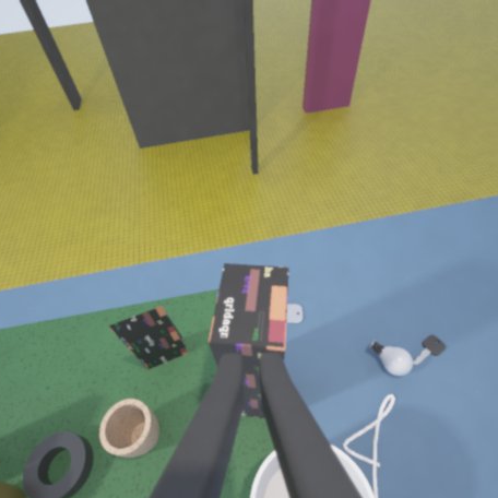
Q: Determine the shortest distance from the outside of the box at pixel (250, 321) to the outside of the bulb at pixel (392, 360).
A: 10.4 cm.
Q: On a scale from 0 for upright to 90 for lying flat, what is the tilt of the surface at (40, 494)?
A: 90 degrees.
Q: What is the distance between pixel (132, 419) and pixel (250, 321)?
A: 22.9 cm.
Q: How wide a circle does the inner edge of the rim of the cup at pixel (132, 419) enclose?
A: 3.8 cm.
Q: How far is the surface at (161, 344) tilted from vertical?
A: 0 degrees.
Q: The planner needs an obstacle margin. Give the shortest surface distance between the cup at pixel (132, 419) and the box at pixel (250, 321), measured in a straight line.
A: 7.7 cm.
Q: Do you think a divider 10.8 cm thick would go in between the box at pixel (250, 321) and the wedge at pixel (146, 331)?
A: No.
